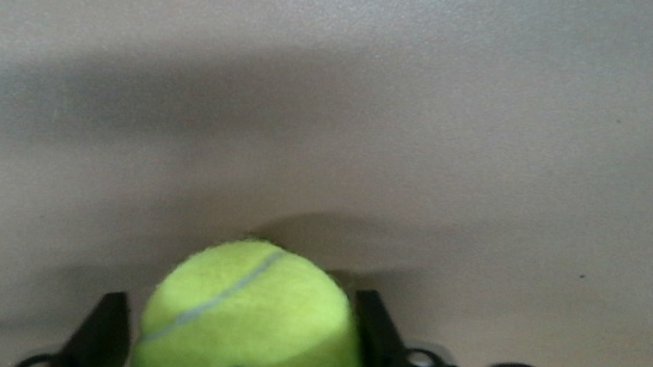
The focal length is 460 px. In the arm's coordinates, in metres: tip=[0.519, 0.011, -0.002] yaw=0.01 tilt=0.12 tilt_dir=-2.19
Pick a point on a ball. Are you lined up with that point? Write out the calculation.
Ball: at (248, 343)
Spot straight below the gripper: (242, 311)
Error right in the image ≈ 0.007 m
Error up in the image ≈ 0.019 m, ignoring height (the point only appears below the landing spot because of the viewpoint)
Image right, in the arm's axes = (cos(yaw), sin(yaw)) = (cos(0.01), sin(0.01)) = (1.000, 0.010)
Image up, in the arm's axes = (-sin(yaw), cos(yaw)) = (-0.010, 1.000)
Move = error right × image right + error up × image up = 0.007 × (1.000, 0.010) + 0.019 × (-0.010, 1.000) = (0.007, 0.019) m
New position = tip + move = (0.519, 0.011) + (0.007, 0.019) = (0.526, 0.030) m
Distance to move = √(0.007² + 0.019²) = 0.02025 m
Lined up (within 0.02 m)? 0.02025 ≥ 0.02, so no
